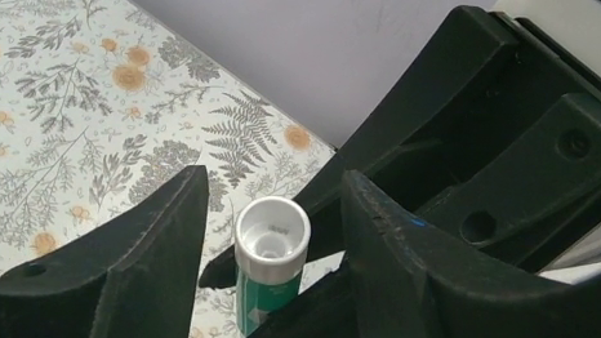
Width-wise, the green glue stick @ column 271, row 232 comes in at 17 millimeters.
